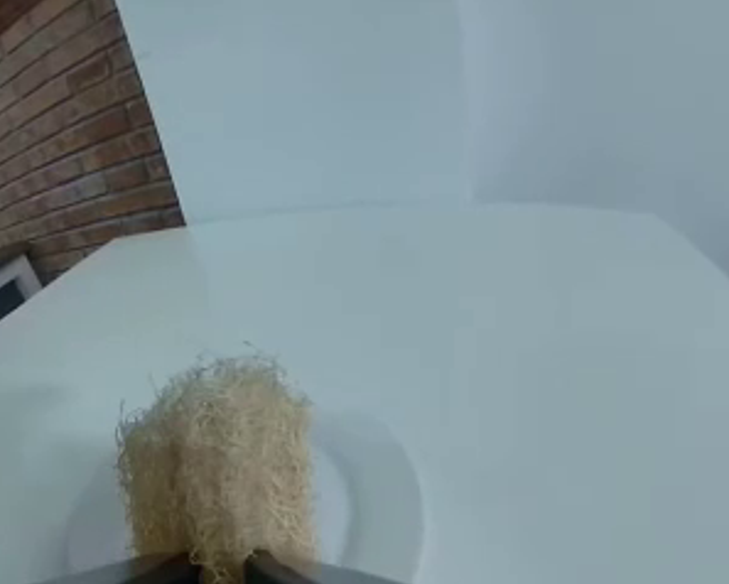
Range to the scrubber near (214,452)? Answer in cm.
About 8.9 cm.
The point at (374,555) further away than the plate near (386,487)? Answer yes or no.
No.
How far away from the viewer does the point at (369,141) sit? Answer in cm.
About 45.8 cm.
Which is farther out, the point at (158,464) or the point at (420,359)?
The point at (420,359).
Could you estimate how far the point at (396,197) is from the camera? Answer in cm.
About 48.7 cm.
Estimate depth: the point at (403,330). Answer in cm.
About 26.5 cm.
